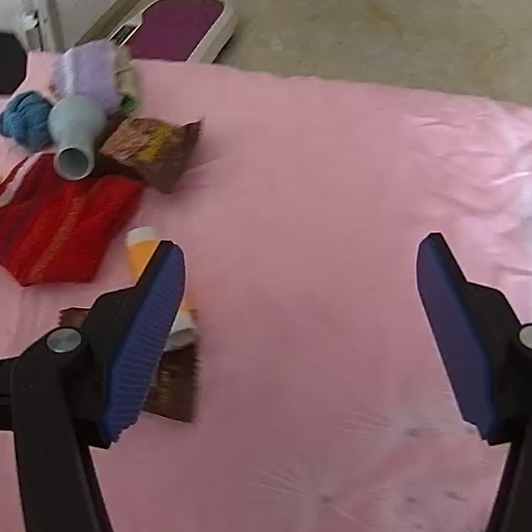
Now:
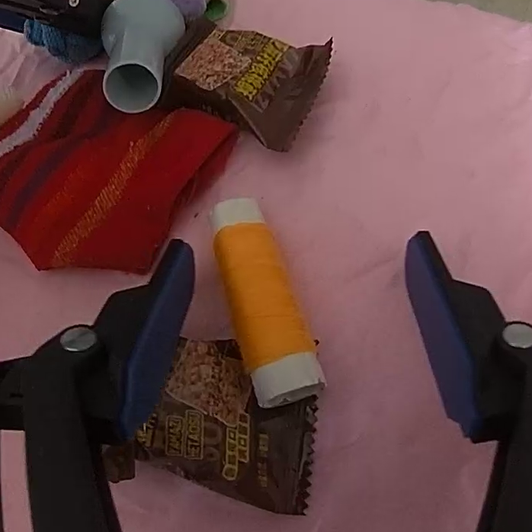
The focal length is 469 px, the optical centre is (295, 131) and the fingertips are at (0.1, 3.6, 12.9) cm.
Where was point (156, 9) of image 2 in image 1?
[85, 108]
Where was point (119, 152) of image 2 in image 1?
[67, 205]
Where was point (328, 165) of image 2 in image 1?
[206, 203]
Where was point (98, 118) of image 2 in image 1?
[52, 184]
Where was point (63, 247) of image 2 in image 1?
[36, 268]
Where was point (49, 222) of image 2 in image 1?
[25, 254]
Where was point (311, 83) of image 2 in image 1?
[190, 149]
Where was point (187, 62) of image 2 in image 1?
[108, 143]
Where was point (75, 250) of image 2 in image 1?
[44, 270]
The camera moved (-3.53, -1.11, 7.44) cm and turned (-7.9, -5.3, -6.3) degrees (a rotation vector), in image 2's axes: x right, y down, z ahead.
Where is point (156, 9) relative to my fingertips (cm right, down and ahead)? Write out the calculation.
Same point in image 1: (85, 108)
Lens distortion: too large to triangulate
Depth by eye ≈ 16.6 cm
Right of the camera ≈ -5.2 cm
Down from the camera ≈ -4.6 cm
Offset = (right, down, depth) − fingertips = (-5.2, -4.6, 16.6) − (0.1, 3.6, 12.9) = (-5.3, -8.2, 3.7) cm
Would the fingertips close on that exact spot? no
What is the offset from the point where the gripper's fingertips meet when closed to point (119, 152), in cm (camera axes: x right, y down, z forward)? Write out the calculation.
Same point in image 1: (67, 205)
Lens distortion: too large to triangulate
Depth by eye ≈ 13.9 cm
Right of the camera ≈ -5.5 cm
Down from the camera ≈ 0.6 cm
Offset = (right, down, depth) − fingertips = (-5.5, 0.6, 13.9) − (0.1, 3.6, 12.9) = (-5.6, -3.0, 1.0) cm
Would the fingertips close on that exact spot? no
